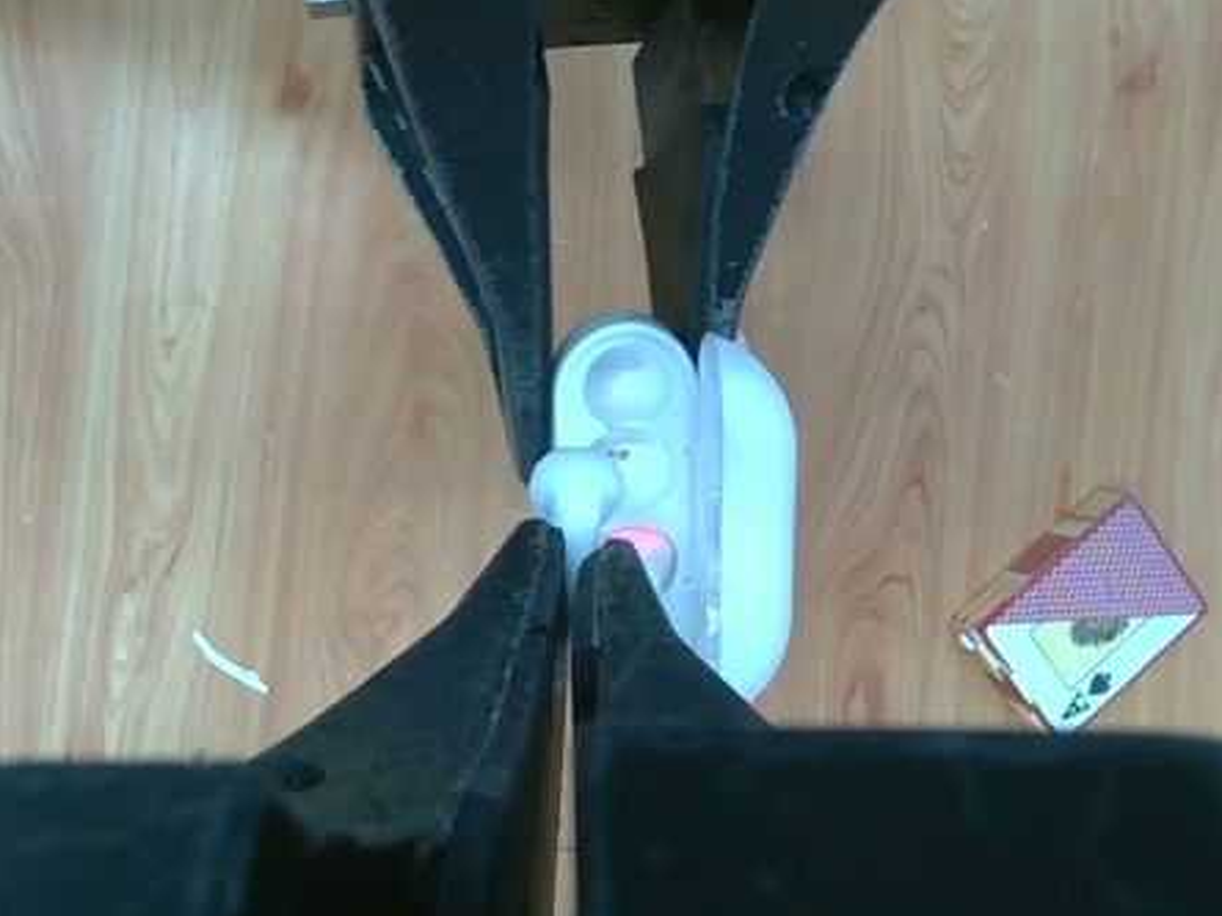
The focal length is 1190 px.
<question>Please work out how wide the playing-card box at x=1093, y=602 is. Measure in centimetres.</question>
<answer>9 centimetres</answer>
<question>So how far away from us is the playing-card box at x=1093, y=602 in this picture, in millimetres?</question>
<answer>It's about 484 millimetres away.</answer>
